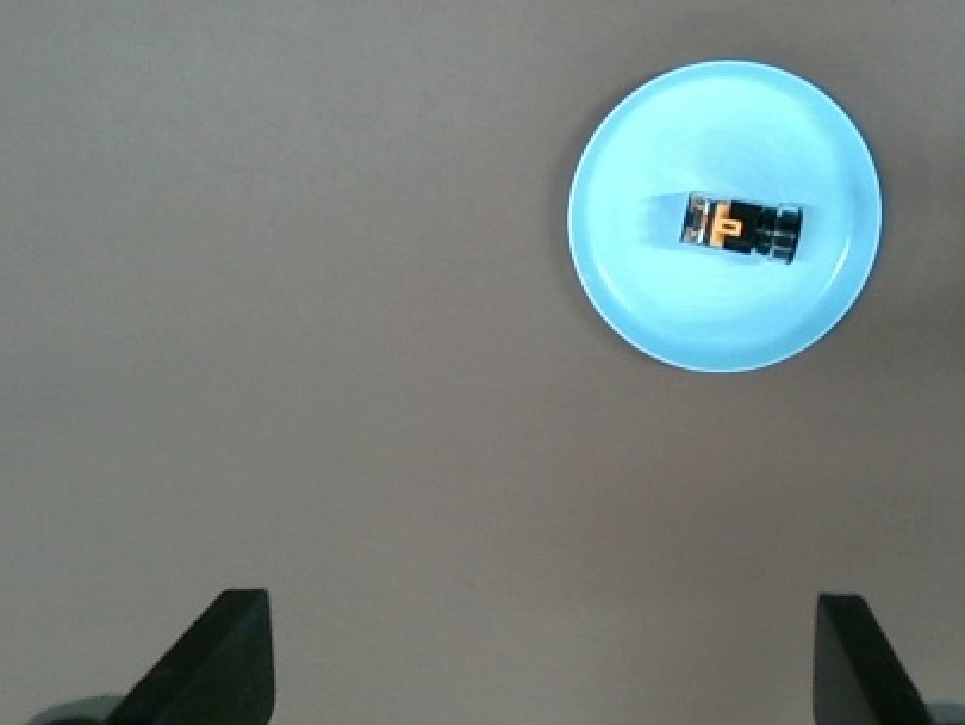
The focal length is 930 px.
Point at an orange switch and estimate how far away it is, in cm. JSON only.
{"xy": [742, 225], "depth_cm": 52.8}
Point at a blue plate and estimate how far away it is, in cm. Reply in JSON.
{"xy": [642, 311], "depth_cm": 57.5}
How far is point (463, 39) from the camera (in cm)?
54.9
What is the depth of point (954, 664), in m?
0.625
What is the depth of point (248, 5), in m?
0.546
